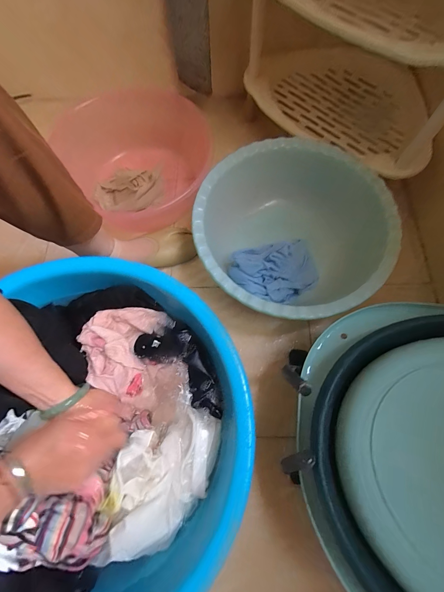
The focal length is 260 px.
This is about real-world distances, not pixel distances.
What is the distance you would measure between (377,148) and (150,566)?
0.859 metres

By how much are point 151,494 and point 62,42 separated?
3.277 feet

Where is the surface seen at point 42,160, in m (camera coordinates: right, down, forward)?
(-0.204, -0.154, 0.300)

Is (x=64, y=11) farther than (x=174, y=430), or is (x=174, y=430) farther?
(x=64, y=11)

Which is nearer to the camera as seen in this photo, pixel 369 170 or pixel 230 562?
pixel 230 562

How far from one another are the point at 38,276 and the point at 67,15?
2.161 ft

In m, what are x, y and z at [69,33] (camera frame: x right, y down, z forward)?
(-0.370, -0.638, 0.641)

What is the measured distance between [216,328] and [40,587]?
37.4cm

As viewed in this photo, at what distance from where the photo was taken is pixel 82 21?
622 mm

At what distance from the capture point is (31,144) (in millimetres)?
283

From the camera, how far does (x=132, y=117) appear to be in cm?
74.3

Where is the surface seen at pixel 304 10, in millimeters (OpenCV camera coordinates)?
(135, -470, 434)

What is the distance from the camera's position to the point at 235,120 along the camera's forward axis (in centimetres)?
85.5

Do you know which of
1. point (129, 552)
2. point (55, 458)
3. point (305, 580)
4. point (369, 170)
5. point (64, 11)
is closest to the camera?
point (55, 458)

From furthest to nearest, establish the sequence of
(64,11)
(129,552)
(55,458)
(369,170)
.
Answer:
1. (64,11)
2. (369,170)
3. (129,552)
4. (55,458)

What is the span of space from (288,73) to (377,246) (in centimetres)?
50.4

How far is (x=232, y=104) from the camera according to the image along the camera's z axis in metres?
0.821

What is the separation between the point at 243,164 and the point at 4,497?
620mm

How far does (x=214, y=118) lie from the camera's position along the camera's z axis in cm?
90.2

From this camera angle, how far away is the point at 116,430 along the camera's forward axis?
0.362 meters

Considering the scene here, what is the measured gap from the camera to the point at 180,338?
0.443m

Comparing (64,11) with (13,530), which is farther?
(64,11)

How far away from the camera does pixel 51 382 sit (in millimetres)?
348
